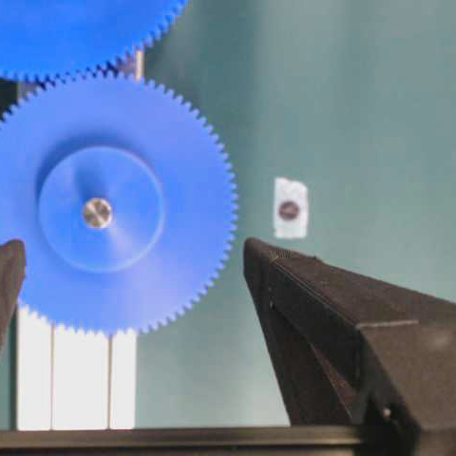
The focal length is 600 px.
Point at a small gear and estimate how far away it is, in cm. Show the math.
Location: (102, 171)
Opposite edges: (26, 100), (189, 307)
Size in the image = sqrt((189 - 26)^2 + (307 - 100)^2) = 263 px
Actual size: about 12.0 cm
Distance from the camera = focal length * actual size / size in the image = 600 * 12.0 / 263 = 27.4 cm
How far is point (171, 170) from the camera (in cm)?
27.3
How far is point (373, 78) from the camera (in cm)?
31.7
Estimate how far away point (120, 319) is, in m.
0.281
